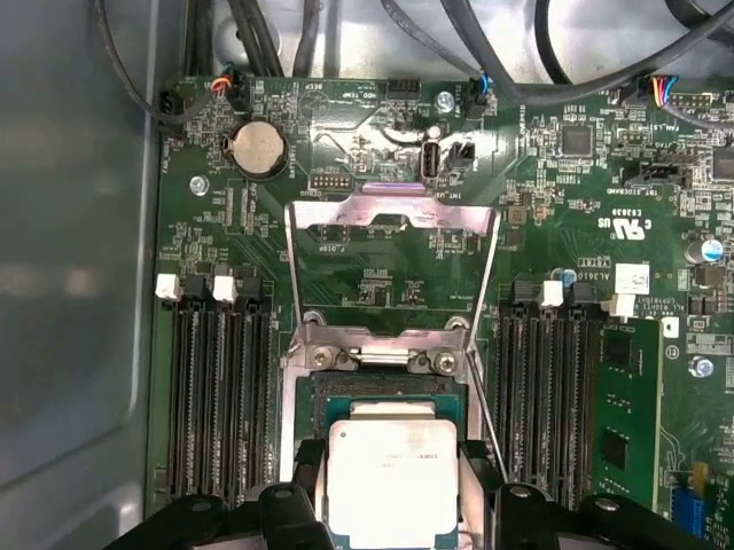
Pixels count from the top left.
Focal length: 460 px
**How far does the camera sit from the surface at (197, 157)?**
It's about 0.178 meters away.

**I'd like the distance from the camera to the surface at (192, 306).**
The camera is 0.169 meters from the surface at (192, 306).

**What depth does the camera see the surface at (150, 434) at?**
Approximately 0.174 meters.

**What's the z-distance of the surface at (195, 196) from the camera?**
Estimated at 0.178 meters.

